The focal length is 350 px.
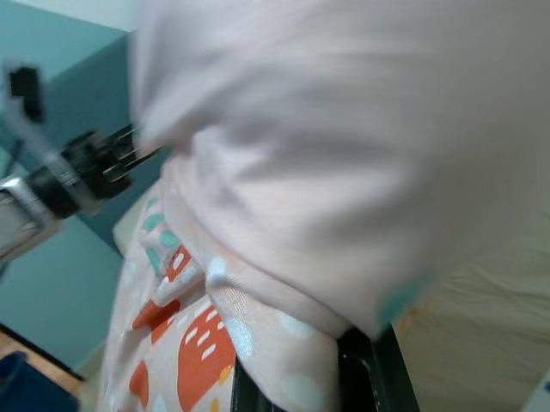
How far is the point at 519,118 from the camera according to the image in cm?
9.1

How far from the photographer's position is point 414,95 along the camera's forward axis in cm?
8.6

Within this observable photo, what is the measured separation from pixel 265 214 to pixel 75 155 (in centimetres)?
28.6

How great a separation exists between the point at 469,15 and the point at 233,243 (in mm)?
83

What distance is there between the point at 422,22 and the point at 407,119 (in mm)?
30

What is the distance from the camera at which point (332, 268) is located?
63mm

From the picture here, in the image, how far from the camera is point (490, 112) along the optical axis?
89mm

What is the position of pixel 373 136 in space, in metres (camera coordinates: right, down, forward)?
(0.021, -0.014, 0.073)

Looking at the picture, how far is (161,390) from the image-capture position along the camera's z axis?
0.136 m

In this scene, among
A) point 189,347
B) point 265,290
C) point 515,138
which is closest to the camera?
point 265,290

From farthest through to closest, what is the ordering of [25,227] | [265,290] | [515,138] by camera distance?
[25,227]
[515,138]
[265,290]

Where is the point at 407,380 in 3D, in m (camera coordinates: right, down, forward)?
(0.024, 0.033, 0.063)

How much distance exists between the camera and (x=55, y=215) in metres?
0.300

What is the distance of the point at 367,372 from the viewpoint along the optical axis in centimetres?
6.3

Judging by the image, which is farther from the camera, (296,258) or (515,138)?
(515,138)

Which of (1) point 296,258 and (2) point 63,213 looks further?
(2) point 63,213

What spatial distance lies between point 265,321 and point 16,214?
1.003ft

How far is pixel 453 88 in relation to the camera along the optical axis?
0.088m

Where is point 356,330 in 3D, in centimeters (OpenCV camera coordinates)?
(1.6, 2.5, 6.7)

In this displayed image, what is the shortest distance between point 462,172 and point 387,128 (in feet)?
0.088

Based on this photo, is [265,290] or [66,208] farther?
[66,208]

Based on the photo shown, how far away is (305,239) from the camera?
2.49 inches
